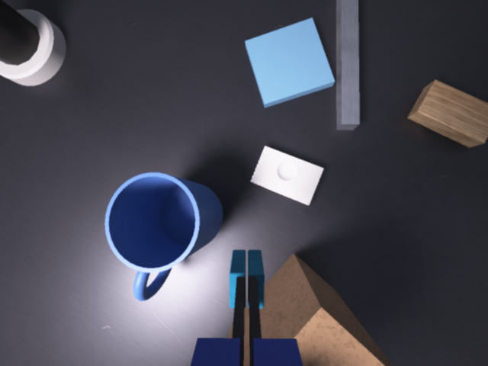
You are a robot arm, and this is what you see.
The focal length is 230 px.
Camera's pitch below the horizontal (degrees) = 82
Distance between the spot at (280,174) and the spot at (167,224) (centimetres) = 13.6
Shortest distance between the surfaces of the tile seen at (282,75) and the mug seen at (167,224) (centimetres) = 11.0
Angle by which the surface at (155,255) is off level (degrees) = 90
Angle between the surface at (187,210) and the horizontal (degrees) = 0
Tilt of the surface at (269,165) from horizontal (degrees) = 0
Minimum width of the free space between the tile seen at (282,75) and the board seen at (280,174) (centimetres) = 4.6
